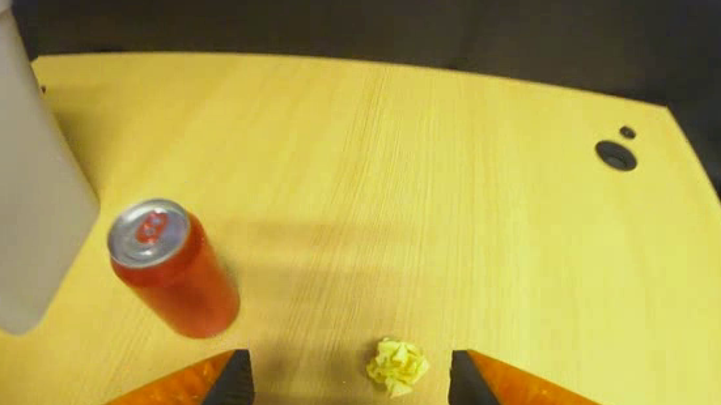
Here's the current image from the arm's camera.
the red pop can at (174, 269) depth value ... 20.1 cm
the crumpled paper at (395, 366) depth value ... 25.1 cm
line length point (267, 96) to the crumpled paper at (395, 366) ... 36.9 cm
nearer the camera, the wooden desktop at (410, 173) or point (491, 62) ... The wooden desktop at (410, 173)
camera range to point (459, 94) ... 48.8 cm
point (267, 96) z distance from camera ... 47.0 cm
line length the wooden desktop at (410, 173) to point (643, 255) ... 25.2 cm
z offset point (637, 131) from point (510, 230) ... 11.4 cm
